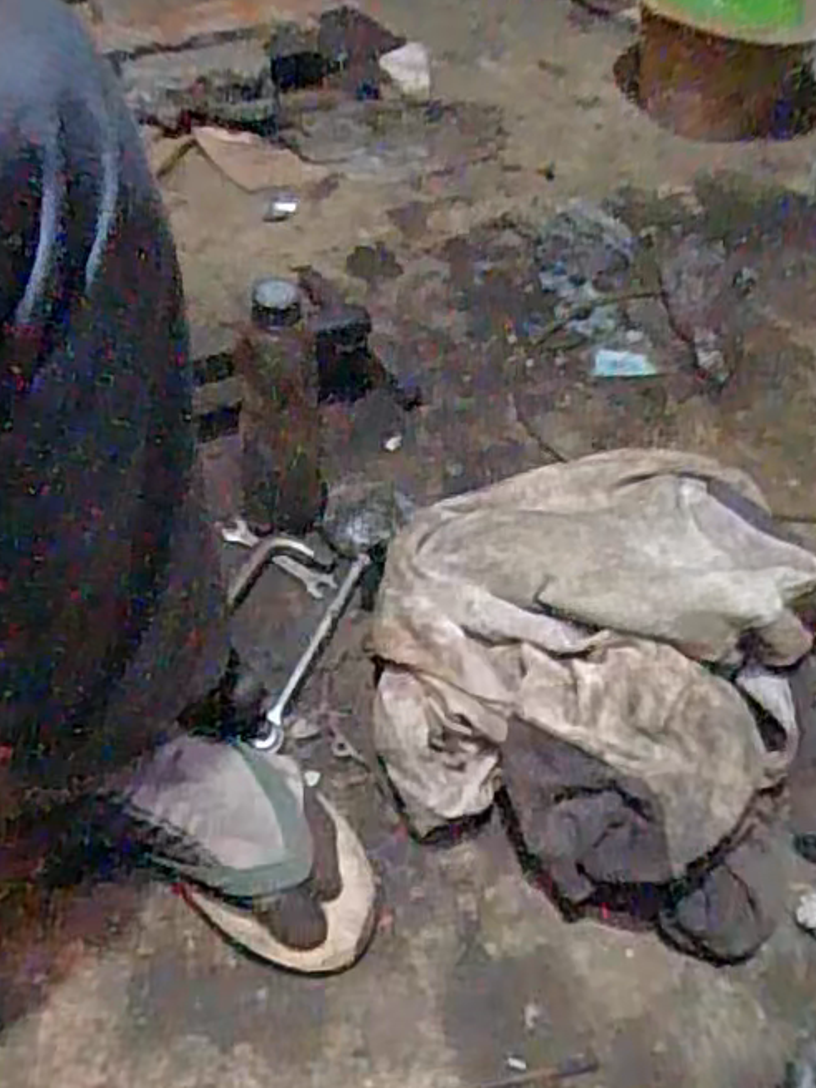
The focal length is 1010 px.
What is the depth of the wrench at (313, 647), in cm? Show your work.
Opposite edges: (360, 554), (263, 750)
Physical size across the line of sight: about 16.5 cm
Apparent size = sqrt((360 - 263)^2 + (750 - 554)^2) = 219 px
Distance from the camera = focal length * physical size / apparent size = 1010 * 16.5 / 219 = 76.1 cm
